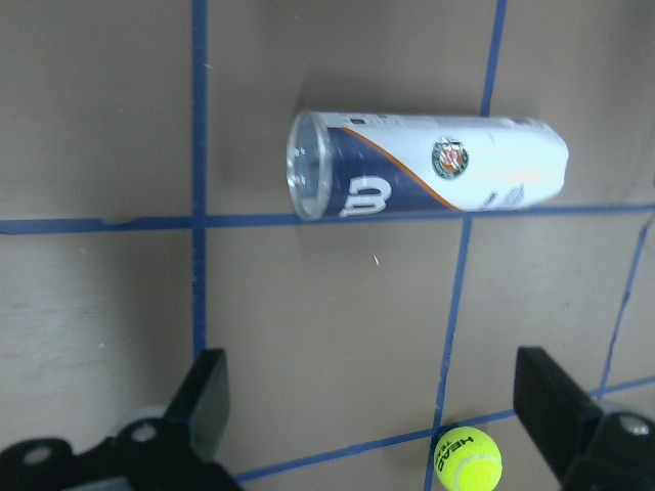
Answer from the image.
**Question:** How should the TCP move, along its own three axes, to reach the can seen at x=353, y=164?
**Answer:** 4 mm to the left / 58 mm up / 160 mm forward

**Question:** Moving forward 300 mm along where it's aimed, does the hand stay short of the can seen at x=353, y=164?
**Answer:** no

